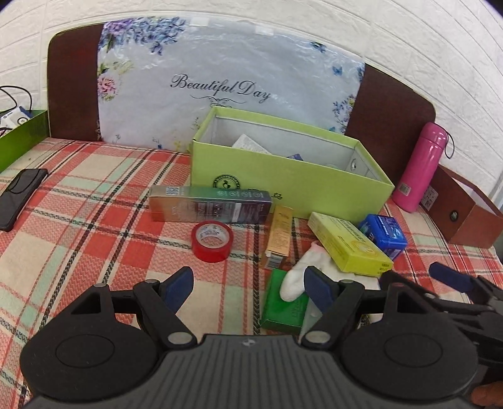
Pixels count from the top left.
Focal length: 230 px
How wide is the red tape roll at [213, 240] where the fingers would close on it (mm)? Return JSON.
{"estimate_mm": 44}
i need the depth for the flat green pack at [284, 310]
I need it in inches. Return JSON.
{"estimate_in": 7.7}
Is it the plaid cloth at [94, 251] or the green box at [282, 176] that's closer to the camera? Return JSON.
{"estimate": "plaid cloth"}
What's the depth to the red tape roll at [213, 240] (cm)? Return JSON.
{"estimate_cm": 24.7}
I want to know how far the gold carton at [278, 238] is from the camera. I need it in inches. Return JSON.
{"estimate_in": 9.8}
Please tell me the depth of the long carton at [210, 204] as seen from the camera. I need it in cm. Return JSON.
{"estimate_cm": 27.1}
